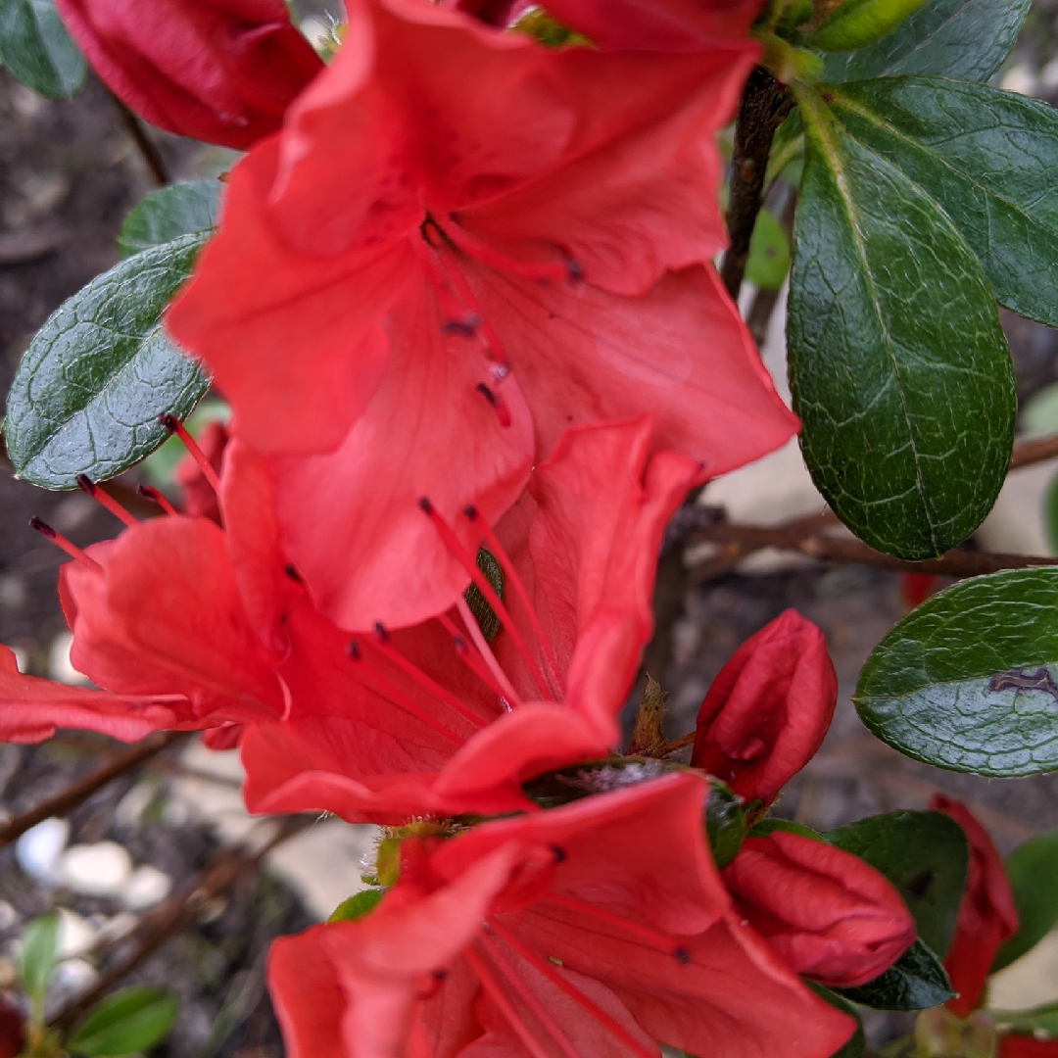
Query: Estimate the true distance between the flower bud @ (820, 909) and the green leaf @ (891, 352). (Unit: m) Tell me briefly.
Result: distance from the flower bud @ (820, 909) to the green leaf @ (891, 352) is roughly 0.044 m
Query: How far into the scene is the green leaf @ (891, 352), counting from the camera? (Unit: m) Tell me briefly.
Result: The range from the camera to the green leaf @ (891, 352) is 0.134 m.
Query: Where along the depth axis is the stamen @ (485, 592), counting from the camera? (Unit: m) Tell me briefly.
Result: The distance from the camera to the stamen @ (485, 592) is 0.133 m.
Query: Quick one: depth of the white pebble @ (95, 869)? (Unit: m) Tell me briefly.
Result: The estimated depth of the white pebble @ (95, 869) from the camera is 0.303 m.
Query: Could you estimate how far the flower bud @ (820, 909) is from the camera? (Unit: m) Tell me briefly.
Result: Seen from the camera, the flower bud @ (820, 909) lies at a depth of 0.124 m.
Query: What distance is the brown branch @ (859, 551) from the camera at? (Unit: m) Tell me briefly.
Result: The z-distance from the camera to the brown branch @ (859, 551) is 0.191 m.
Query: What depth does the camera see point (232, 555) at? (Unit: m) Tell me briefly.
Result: From the viewpoint of this photo, point (232, 555) is 0.124 m away.
